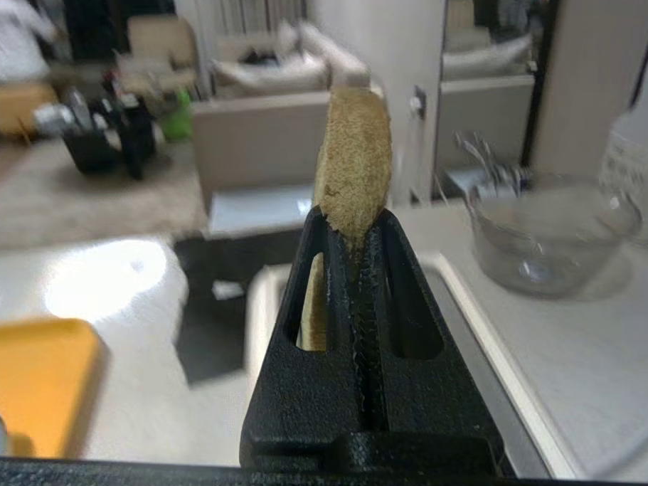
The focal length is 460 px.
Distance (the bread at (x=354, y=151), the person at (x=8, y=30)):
399.5 centimeters
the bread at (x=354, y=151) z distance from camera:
12.0 centimeters
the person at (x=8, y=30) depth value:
310.5 centimeters
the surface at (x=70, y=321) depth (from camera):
46.2 centimeters
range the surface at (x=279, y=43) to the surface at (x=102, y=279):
303.0 centimeters
